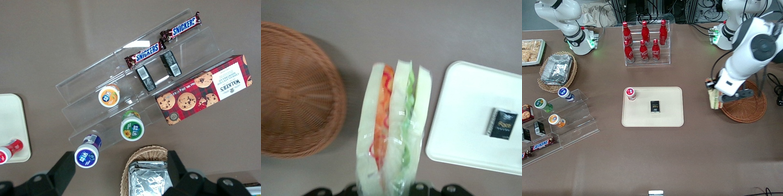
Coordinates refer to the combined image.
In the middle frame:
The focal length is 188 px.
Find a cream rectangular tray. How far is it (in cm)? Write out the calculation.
Location: (466, 132)
Opposite edges: (490, 170), (514, 73)
Apparent size = sqrt((514 - 490)**2 + (170 - 73)**2) = 100 px
Actual size ~ 27.3 cm
Depth = focal length * actual size / apparent size = 188 * 27.3 / 100 = 51.3 cm
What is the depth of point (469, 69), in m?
0.448
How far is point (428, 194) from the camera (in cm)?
10.7
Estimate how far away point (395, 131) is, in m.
0.128
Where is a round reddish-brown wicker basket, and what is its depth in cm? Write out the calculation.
Location: (292, 88)
Opposite edges: (302, 34), (302, 156)
Apparent size = 156 - 34 = 122 px
Actual size ~ 26.8 cm
Depth = focal length * actual size / apparent size = 188 * 26.8 / 122 = 41.3 cm
